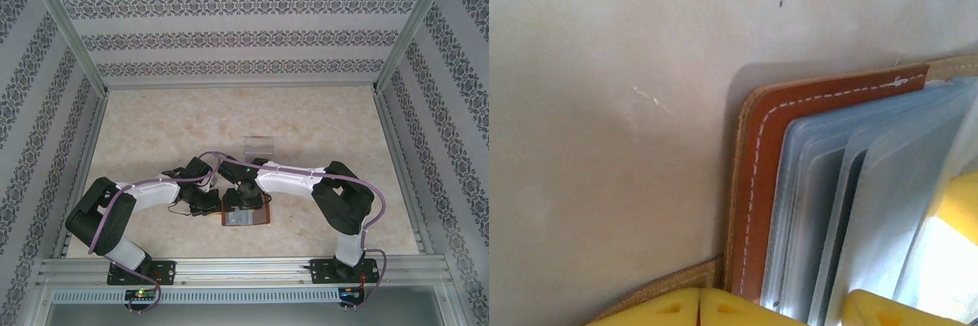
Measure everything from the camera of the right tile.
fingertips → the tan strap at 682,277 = 13 mm
